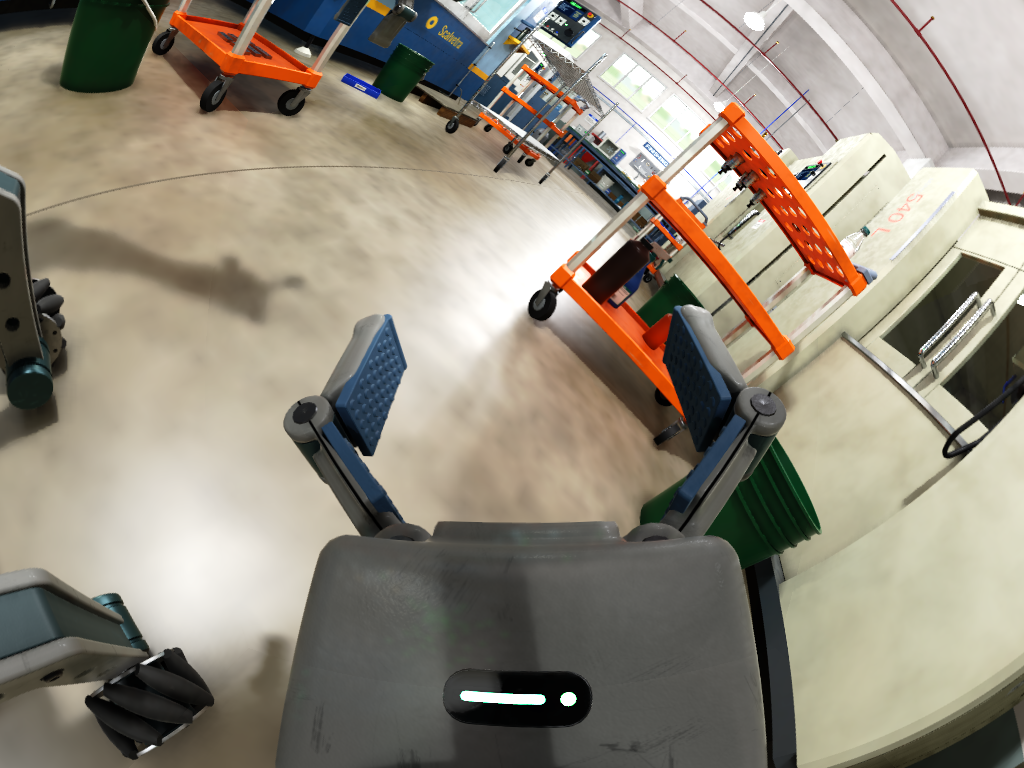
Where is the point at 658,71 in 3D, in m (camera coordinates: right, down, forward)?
(4.848, -10.341, 9.377)

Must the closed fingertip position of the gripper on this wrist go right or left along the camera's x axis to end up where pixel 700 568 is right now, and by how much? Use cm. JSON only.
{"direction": "right", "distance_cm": 2.1}

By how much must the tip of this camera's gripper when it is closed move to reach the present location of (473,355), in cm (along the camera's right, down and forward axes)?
(-8.9, -4.3, 69.1)

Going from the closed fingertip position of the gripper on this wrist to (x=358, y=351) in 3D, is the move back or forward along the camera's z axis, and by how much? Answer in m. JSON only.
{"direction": "back", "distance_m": 0.021}

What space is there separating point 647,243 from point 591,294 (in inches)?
9.15

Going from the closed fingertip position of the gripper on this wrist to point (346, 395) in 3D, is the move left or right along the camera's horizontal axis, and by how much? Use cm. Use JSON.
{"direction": "left", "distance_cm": 5.3}

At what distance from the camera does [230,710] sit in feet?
0.648

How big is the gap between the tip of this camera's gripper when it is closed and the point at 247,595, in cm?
38.5

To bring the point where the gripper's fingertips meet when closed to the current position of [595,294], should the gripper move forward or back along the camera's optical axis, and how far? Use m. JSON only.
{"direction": "forward", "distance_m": 1.009}

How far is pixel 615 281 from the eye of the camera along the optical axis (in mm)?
1111

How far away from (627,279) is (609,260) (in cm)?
7.9

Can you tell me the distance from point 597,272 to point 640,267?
0.133 m

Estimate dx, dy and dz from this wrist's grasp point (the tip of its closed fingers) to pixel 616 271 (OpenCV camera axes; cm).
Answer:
(30.2, -31.5, 95.9)

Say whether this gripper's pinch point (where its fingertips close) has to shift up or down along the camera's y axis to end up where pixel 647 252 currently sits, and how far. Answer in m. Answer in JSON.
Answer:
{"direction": "up", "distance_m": 0.371}

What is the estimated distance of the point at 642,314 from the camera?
2.131 meters

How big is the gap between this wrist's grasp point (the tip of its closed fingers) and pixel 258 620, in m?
0.386

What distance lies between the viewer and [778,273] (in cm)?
200.6

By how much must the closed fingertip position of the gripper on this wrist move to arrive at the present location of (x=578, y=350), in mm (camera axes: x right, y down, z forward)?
(209, -92, 1121)

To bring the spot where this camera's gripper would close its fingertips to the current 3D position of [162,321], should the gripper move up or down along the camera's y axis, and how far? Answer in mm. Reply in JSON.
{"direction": "up", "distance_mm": 66}

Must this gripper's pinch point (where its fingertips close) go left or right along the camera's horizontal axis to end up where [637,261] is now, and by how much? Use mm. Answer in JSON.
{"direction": "right", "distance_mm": 360}
